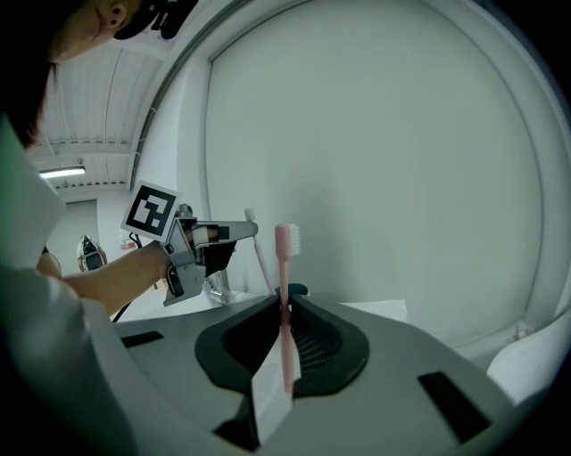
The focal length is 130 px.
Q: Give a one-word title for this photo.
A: Gripping
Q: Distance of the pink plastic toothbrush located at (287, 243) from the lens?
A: approximately 10.1 cm
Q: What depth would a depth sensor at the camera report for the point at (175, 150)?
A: approximately 50.7 cm
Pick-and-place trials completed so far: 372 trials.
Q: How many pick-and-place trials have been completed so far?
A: 372 trials
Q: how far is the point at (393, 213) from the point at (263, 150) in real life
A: approximately 47.2 cm
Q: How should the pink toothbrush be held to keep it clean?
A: Hold it by the handle and avoid touching the bristles.
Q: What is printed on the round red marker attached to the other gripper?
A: The marker isn't round and red; it's a square with a black and white pattern.
